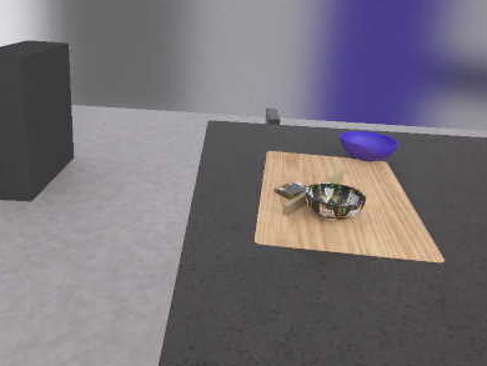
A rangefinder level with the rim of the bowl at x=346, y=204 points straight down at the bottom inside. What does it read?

about 3.6 cm

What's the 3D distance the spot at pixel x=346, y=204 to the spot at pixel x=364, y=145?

about 28.7 cm

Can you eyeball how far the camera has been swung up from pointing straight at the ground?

about 69°

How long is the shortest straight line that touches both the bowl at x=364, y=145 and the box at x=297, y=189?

about 23.1 cm

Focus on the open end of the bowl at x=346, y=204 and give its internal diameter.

about 9.7 cm

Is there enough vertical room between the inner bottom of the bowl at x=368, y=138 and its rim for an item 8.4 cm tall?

no

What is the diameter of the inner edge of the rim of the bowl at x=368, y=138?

about 13.4 cm

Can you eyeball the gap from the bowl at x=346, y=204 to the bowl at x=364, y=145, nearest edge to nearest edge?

about 26.1 cm

